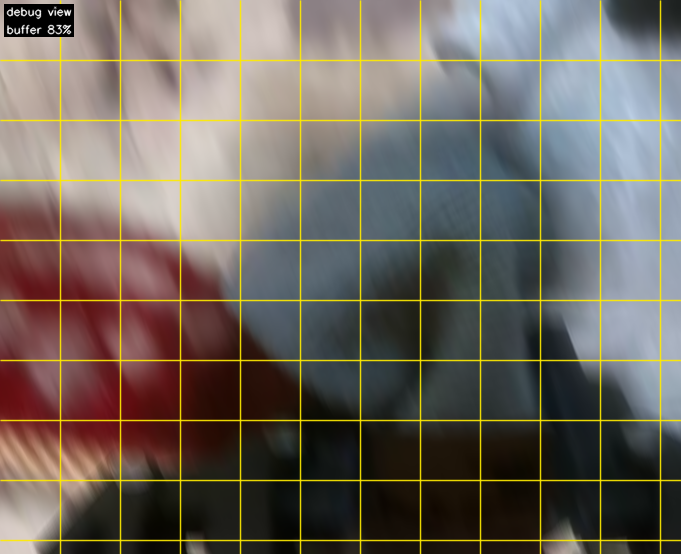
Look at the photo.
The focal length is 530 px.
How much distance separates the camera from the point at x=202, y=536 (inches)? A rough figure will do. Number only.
3

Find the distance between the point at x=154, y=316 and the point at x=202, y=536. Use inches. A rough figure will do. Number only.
5

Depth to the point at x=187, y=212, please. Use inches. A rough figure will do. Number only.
8

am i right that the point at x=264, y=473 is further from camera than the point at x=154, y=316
nope

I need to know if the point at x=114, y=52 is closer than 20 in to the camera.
yep

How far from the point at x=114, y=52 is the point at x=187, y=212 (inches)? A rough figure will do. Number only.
3

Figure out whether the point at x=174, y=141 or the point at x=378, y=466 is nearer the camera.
point at x=378, y=466

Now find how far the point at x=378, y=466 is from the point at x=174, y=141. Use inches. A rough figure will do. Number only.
7

